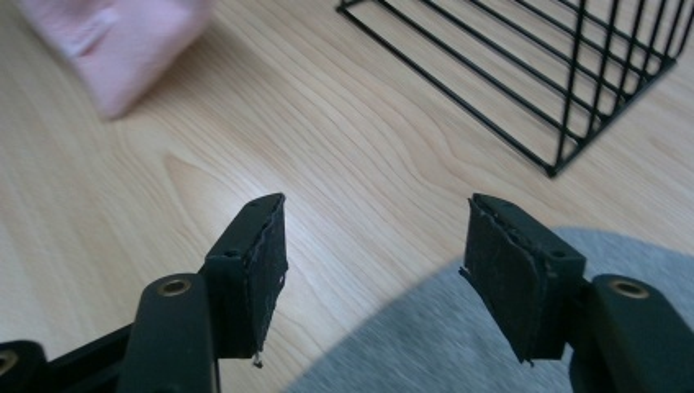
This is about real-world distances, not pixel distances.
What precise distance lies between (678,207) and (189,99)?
28.5 cm

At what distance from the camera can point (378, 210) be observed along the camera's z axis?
18.2 centimetres

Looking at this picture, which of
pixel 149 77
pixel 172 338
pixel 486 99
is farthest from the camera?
pixel 486 99

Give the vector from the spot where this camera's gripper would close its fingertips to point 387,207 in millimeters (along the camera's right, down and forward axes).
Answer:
(12, -1, 71)

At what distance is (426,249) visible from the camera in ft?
0.567

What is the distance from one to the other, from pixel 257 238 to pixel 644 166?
0.771ft

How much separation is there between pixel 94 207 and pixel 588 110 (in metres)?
0.289

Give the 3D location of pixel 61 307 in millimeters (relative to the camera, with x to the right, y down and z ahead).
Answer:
(-120, 47, 149)

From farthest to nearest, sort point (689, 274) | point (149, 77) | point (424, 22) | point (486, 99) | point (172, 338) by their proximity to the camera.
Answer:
point (424, 22) → point (486, 99) → point (149, 77) → point (689, 274) → point (172, 338)

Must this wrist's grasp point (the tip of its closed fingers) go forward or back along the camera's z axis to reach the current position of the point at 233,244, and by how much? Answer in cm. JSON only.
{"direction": "back", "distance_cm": 3.9}

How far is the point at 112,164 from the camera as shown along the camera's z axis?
18.6 cm

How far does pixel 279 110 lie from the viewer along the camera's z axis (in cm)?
21.2

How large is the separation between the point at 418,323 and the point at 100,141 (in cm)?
18.9

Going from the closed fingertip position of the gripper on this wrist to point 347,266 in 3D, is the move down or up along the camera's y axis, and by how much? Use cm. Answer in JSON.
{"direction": "down", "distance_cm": 2.6}

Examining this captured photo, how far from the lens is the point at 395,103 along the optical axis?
22.1 centimetres

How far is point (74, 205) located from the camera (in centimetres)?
17.2

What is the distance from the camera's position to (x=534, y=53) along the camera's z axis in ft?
0.828

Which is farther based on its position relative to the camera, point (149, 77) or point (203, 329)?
point (149, 77)

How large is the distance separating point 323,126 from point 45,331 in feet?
0.520

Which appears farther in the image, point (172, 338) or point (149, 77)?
point (149, 77)

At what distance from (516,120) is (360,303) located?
0.493 ft

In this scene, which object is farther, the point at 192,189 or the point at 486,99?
the point at 486,99

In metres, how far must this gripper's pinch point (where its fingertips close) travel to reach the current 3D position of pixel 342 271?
0.060

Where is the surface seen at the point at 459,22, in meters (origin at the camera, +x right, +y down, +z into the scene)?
(0.085, -0.130, 0.265)

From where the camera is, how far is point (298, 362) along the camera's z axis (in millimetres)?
144

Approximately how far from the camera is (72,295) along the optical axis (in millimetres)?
151

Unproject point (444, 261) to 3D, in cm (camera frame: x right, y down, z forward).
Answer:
(4.7, 3.1, 17.0)
